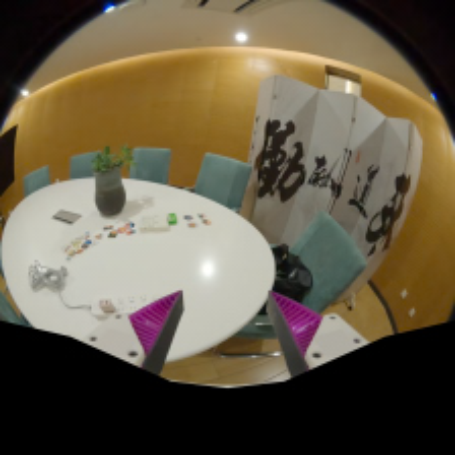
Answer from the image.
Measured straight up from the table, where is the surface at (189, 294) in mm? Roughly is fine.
approx. 0 millimetres
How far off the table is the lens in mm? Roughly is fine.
approx. 522 millimetres
